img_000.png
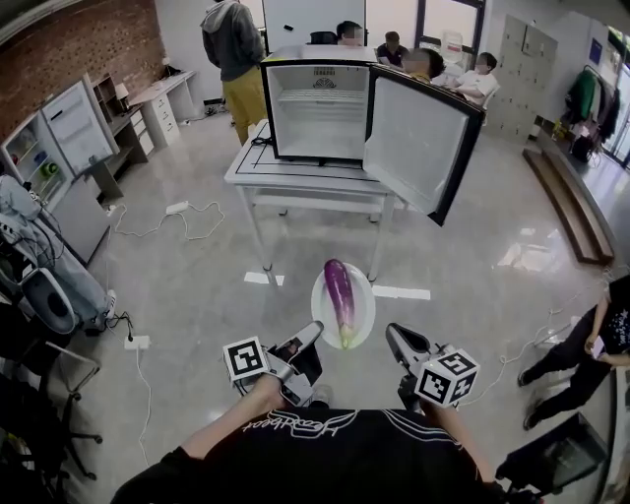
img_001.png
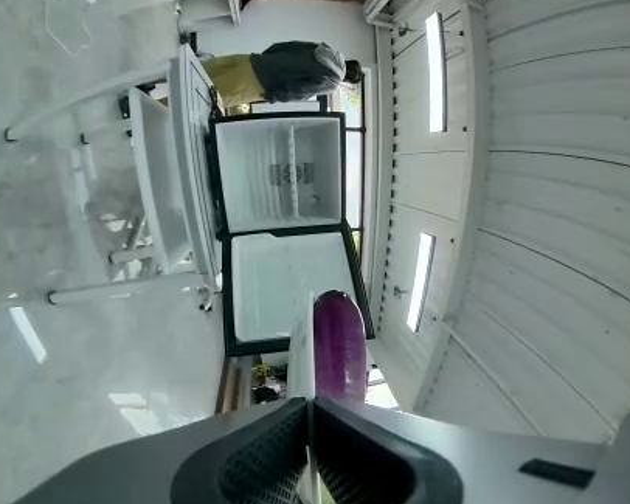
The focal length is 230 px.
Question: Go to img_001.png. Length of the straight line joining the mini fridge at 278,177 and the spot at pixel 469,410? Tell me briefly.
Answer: About 2.99 m.

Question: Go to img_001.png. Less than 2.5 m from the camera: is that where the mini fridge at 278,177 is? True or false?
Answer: True.

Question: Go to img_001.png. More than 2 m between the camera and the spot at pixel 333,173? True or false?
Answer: False.

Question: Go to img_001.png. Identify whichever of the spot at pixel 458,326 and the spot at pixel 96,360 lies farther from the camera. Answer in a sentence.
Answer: That would be the spot at pixel 458,326.

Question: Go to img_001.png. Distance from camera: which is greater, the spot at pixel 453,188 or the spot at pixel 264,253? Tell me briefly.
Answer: Farther: the spot at pixel 453,188

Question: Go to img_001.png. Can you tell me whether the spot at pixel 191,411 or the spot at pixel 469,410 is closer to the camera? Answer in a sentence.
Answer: The spot at pixel 191,411 is the nearer one.

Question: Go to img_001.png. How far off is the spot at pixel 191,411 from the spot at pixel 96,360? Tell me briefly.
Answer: Close to 1.33 m.

